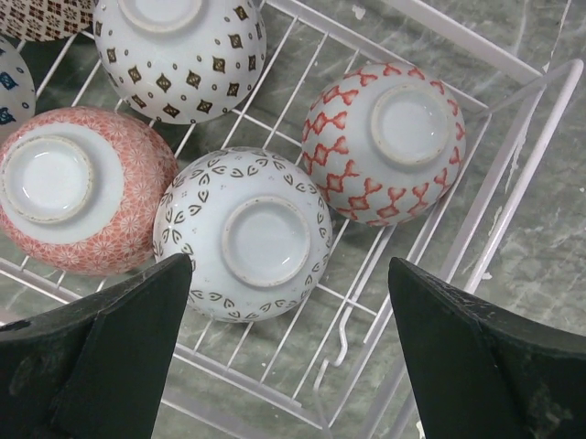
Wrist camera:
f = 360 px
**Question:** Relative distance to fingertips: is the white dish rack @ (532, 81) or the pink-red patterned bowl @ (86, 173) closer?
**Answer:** Should be the pink-red patterned bowl.

